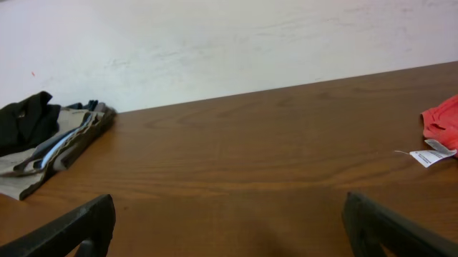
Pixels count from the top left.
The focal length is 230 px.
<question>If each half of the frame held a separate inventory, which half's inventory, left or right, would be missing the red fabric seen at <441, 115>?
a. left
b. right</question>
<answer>a.</answer>
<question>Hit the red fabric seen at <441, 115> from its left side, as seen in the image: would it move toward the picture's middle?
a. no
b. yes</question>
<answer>a.</answer>
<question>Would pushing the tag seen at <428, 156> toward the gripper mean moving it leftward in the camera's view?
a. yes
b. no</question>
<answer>a.</answer>
